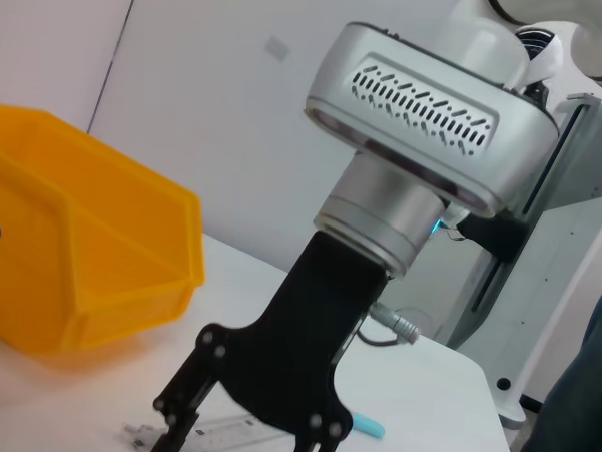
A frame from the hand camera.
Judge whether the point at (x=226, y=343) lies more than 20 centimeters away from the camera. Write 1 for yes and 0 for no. 1
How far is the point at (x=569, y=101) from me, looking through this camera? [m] About 1.967 meters from the camera.
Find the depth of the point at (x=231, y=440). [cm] I'd estimate 41.0 centimeters.
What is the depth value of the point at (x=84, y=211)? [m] About 0.532 meters.
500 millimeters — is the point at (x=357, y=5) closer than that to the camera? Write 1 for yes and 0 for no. 0
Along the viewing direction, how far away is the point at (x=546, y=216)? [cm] It's roughly 192.3 centimeters from the lens.
